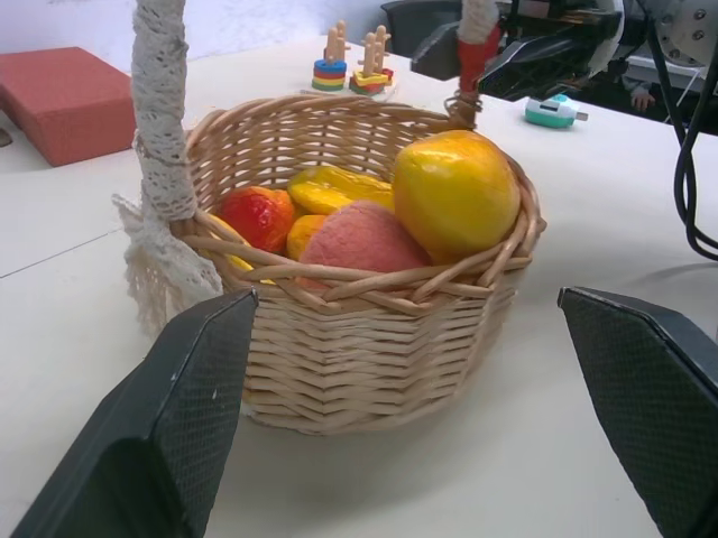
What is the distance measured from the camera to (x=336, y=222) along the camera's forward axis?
8.65 inches

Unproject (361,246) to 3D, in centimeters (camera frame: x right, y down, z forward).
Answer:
(0.1, -1.2, 20.9)

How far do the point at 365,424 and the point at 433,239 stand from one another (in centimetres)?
9.4

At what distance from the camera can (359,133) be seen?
31.4 centimetres

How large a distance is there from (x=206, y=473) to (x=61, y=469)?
0.83 inches

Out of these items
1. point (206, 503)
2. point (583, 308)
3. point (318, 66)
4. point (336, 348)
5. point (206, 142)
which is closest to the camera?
point (206, 503)

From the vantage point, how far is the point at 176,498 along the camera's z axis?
2.39 inches

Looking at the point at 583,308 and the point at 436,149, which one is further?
the point at 436,149

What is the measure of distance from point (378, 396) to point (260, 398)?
5.5cm

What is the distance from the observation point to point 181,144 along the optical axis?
16.3 cm

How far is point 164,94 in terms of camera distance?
0.496ft

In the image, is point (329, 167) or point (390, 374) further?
point (329, 167)

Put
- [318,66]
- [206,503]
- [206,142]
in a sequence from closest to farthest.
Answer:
[206,503], [206,142], [318,66]

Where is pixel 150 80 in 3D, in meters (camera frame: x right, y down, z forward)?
(-0.071, -0.066, 0.148)

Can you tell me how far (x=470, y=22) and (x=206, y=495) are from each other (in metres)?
0.244

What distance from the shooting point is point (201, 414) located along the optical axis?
6.8cm

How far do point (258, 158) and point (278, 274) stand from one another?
15.4cm

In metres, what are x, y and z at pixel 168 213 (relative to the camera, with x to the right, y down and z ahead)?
(-0.074, -0.023, 0.171)

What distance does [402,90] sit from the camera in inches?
27.45

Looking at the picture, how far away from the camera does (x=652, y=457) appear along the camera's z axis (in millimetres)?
71

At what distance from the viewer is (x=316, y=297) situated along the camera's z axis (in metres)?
0.163

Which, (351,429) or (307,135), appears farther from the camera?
(307,135)

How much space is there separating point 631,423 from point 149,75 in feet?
0.550
